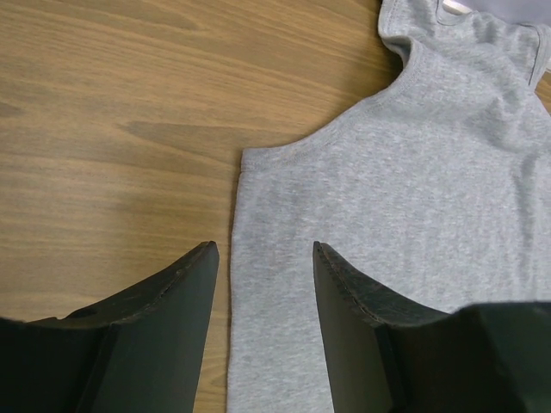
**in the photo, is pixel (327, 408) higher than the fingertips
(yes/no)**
no

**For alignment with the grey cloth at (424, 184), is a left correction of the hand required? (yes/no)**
no

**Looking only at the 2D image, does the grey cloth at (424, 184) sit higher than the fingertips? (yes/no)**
yes

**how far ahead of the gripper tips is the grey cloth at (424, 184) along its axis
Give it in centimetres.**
11.8 centimetres

